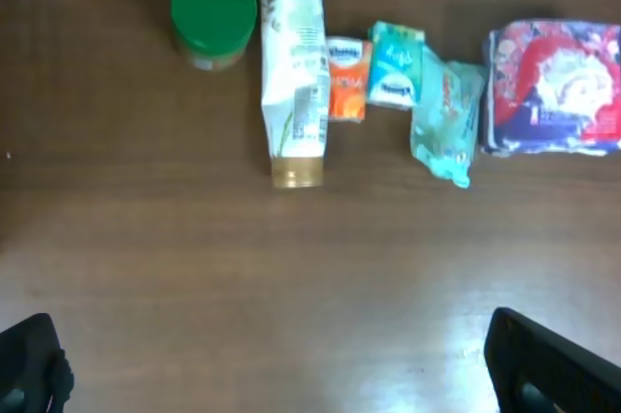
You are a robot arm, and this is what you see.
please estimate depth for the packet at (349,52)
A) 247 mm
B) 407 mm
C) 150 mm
B
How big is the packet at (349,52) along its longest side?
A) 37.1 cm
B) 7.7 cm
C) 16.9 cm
B
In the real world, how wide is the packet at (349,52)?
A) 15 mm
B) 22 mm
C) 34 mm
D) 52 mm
C
